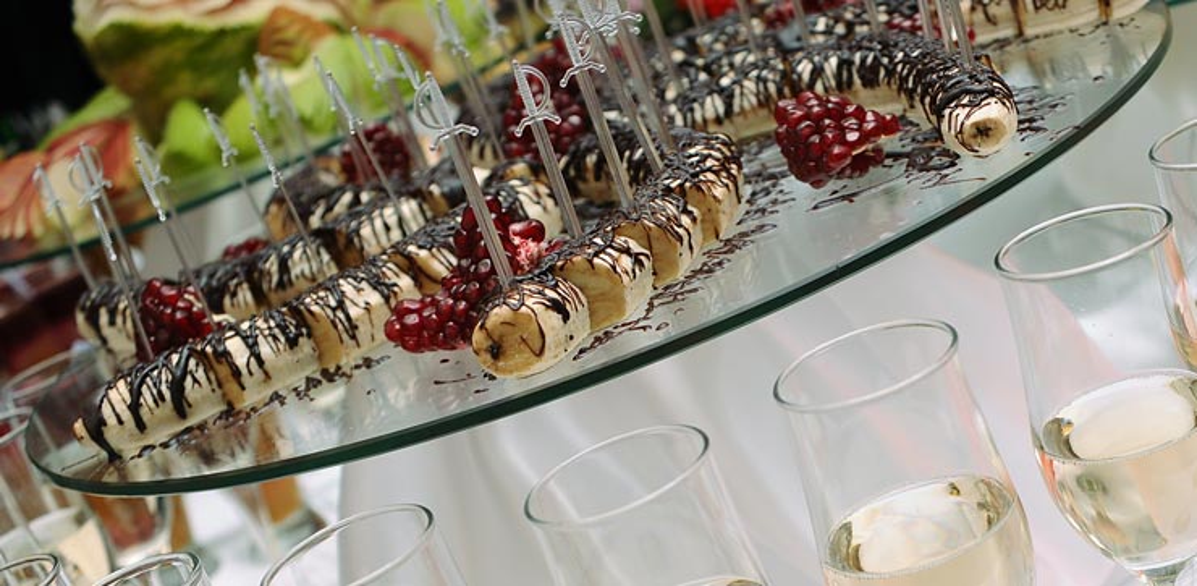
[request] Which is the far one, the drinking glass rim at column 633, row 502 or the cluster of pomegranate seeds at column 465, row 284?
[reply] The cluster of pomegranate seeds
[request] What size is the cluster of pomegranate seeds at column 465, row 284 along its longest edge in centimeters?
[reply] 5.7 cm
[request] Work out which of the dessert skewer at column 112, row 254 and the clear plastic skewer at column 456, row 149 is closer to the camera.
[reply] The clear plastic skewer
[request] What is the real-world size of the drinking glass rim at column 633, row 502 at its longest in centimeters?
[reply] 4.6 cm
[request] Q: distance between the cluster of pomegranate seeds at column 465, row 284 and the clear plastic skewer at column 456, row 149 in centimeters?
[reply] 8.2 cm
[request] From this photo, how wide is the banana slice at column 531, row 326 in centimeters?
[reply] 2.7 cm
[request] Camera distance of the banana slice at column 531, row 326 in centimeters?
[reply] 62.7 cm
